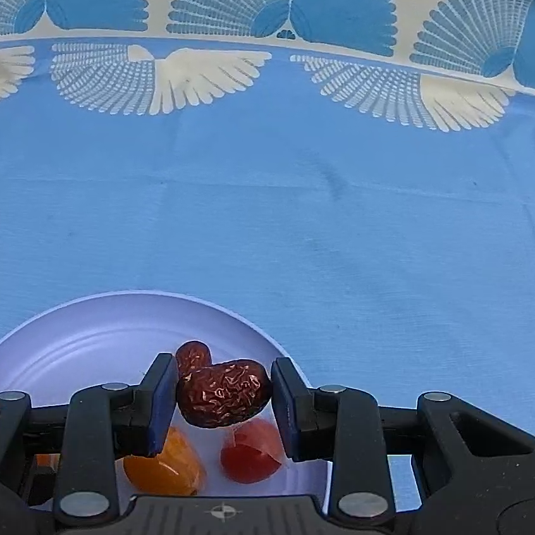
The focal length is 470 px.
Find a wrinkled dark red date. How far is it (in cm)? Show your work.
Pixel: (230, 393)
Opposite edges: (218, 364), (230, 425)
Size in pixels = sqrt((230 - 218)**2 + (425 - 364)**2) = 62 px
Actual size ~ 1.8 cm
Depth = focal length * actual size / size in pixels = 470 * 1.8 / 62 = 13.6 cm
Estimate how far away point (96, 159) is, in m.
0.413
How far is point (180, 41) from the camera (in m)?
0.536
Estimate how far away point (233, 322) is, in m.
0.259
